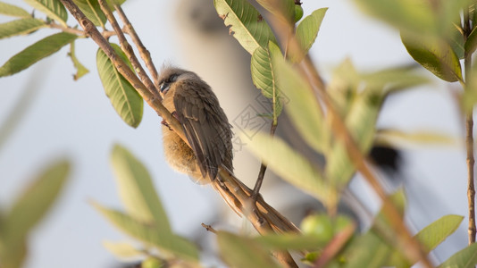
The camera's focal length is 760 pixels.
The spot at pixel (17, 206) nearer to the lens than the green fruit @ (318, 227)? yes
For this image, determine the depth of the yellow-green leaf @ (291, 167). The yellow-green leaf @ (291, 167) appears at a camera distance of 61.5 cm.
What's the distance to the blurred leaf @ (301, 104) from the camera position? The blurred leaf @ (301, 104) is at a depth of 58.2 cm.
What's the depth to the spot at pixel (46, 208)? Seen from the camera, the spot at pixel (46, 208) lies at a depth of 50.6 cm.
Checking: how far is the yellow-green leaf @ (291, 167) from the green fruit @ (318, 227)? As the crow flies, the yellow-green leaf @ (291, 167) to the green fruit @ (318, 227) is 5.6 cm.
